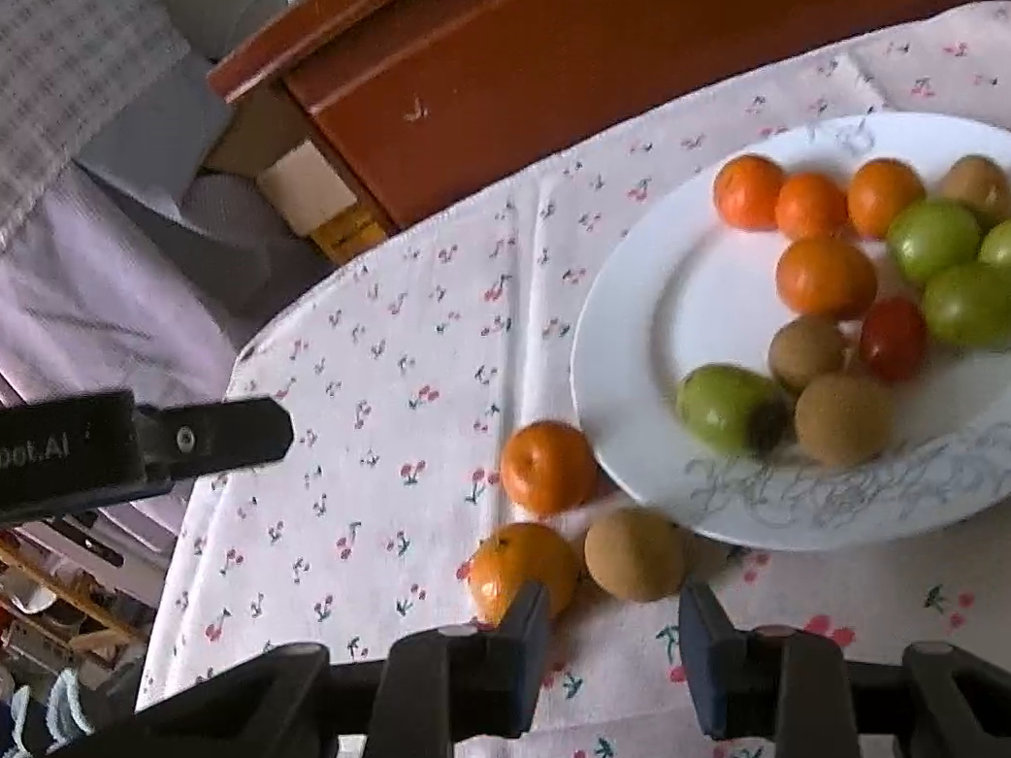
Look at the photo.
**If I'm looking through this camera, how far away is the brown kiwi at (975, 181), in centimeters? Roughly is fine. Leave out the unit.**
21

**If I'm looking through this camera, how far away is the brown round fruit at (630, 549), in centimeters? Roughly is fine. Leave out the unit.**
20

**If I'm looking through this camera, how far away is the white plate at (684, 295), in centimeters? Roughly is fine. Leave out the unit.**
28

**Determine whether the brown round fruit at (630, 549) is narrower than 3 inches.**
Yes.

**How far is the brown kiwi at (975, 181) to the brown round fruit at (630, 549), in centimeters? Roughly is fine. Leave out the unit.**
17

